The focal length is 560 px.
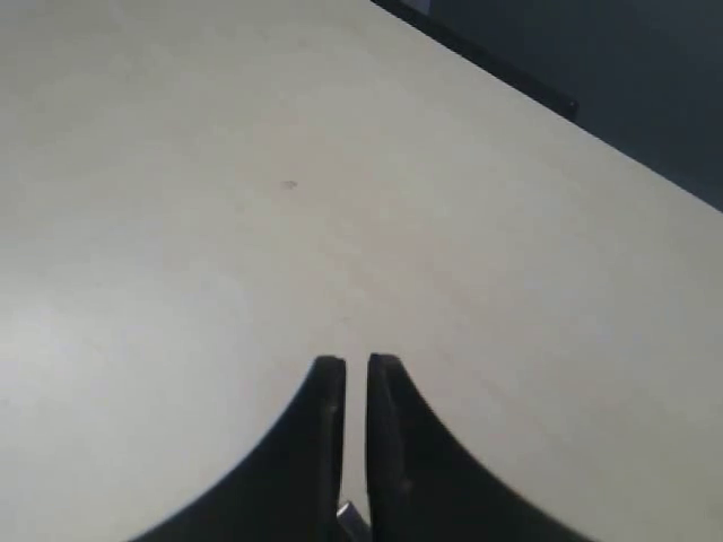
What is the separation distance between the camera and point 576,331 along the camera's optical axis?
0.29 meters

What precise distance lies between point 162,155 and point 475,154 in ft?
0.67

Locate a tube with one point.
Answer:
(351,522)

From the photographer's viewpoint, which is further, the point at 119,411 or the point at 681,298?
the point at 681,298

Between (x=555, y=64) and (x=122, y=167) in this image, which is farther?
(x=555, y=64)

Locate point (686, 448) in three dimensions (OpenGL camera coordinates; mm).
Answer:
(145, -89, -250)

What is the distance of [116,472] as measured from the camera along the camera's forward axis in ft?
0.75

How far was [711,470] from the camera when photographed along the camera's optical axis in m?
0.24

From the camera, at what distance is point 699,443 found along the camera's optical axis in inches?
9.95

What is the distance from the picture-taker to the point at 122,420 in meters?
0.24

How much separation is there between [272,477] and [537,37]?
781 millimetres

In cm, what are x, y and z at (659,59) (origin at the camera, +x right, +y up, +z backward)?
(33.1, 20.9, -62.2)

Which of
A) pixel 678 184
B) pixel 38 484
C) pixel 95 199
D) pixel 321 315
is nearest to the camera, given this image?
pixel 38 484

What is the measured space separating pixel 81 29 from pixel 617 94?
1.918 ft

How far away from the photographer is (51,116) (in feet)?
1.22

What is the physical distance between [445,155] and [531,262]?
0.10 m

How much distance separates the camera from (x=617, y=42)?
0.66m

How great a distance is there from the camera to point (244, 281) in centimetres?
29.4
